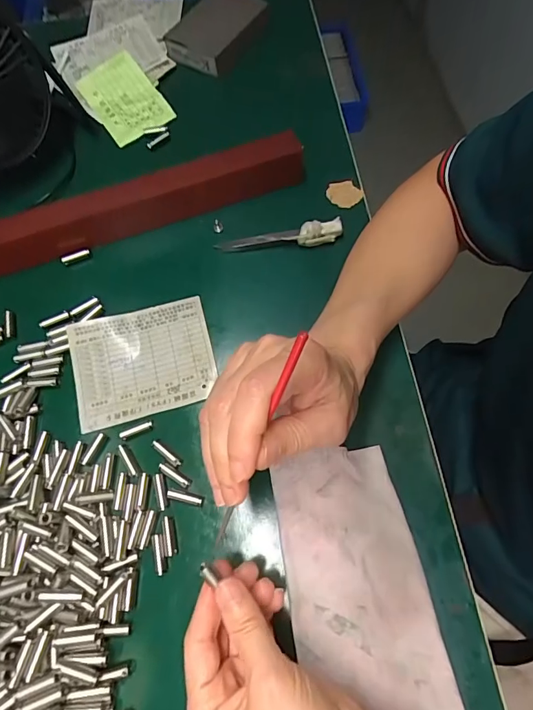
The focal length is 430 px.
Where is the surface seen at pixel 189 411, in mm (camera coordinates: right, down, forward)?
(-58, 43, 321)

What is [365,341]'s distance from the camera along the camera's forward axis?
0.271 meters

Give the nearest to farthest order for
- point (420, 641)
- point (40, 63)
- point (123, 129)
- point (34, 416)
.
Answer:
point (420, 641) → point (34, 416) → point (40, 63) → point (123, 129)

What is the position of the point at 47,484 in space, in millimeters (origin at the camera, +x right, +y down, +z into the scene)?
(-154, 91, 300)

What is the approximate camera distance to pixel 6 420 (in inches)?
12.37

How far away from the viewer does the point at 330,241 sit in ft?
1.189

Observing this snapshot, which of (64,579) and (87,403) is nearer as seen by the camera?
(64,579)

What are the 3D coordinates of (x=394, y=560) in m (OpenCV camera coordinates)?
(0.082, 0.130, 0.271)

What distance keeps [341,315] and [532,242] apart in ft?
0.389

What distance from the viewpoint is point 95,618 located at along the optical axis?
0.267 metres

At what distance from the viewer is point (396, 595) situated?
0.265 meters

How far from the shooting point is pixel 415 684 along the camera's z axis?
9.77 inches

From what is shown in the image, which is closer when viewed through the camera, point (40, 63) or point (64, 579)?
point (64, 579)

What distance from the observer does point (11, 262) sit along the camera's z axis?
14.58 inches

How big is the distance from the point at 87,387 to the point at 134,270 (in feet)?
0.385

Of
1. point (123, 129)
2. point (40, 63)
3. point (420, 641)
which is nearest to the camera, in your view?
point (420, 641)

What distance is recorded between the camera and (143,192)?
0.353 meters

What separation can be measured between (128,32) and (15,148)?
0.206 m

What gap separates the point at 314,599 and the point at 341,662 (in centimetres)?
3.6

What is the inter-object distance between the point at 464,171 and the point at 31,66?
372 mm

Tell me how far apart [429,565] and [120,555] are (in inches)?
7.76

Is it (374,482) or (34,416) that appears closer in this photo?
(374,482)

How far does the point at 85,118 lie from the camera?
1.370 feet
